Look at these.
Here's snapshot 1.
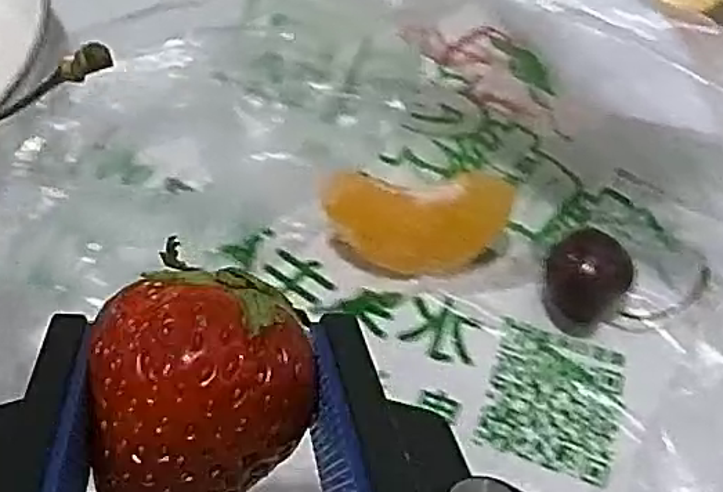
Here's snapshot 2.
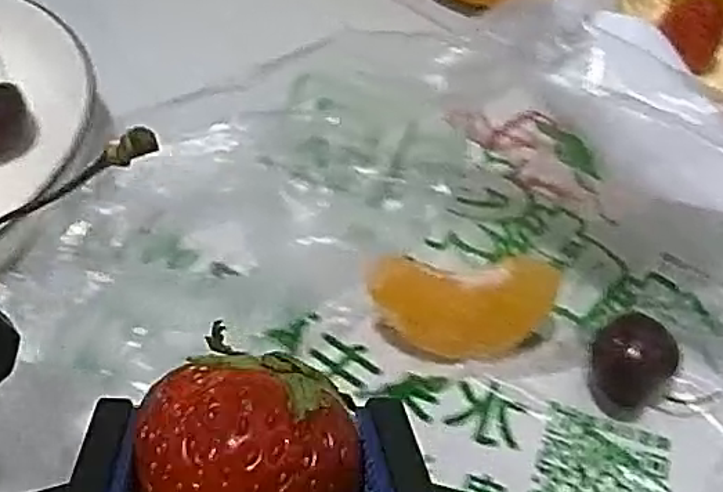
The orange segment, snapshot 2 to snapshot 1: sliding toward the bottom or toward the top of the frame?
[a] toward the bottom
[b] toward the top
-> b
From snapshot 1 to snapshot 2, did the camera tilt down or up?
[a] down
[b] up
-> b
